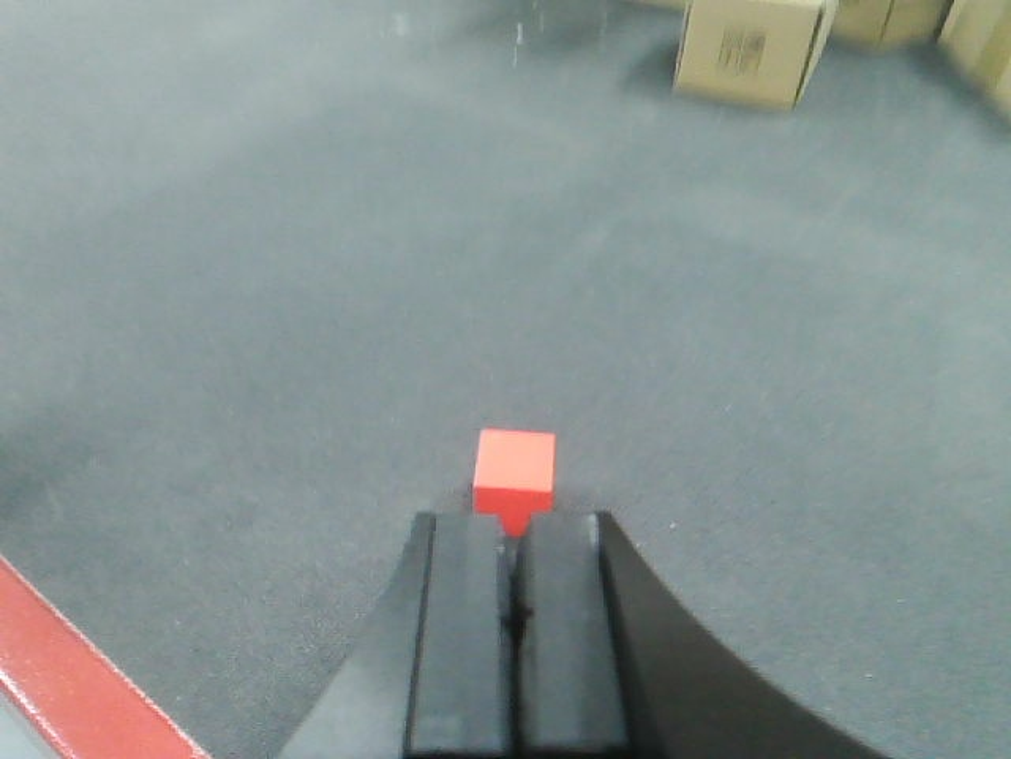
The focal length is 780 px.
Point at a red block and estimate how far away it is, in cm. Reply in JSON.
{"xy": [514, 473], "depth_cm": 34.9}
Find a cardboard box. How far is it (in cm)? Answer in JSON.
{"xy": [749, 51], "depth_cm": 68.7}
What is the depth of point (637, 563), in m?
0.106
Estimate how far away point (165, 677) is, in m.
0.312
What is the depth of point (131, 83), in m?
0.752
